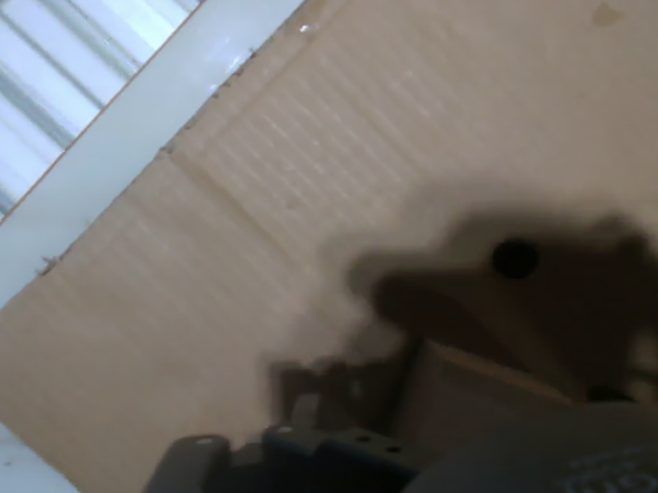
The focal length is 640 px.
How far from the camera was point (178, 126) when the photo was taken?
30.6 centimetres

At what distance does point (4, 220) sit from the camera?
31.3 centimetres

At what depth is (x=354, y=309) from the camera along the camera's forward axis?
1.011 feet

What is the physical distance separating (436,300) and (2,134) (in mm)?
224

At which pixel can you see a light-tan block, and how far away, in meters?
(491, 392), 0.255 meters

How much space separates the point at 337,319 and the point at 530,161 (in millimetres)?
120

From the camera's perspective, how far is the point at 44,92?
31.0 cm

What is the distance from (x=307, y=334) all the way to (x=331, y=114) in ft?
0.35

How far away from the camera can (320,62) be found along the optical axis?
301 millimetres

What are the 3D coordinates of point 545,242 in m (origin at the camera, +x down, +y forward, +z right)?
(-0.002, 0.306, 0.105)

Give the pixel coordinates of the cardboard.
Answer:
[306, 135]

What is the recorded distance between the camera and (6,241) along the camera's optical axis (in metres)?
0.31

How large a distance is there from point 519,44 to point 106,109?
0.20 metres

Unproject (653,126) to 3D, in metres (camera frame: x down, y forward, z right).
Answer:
(-0.057, 0.302, 0.155)

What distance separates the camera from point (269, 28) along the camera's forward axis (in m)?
0.30

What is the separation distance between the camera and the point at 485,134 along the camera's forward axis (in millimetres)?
303
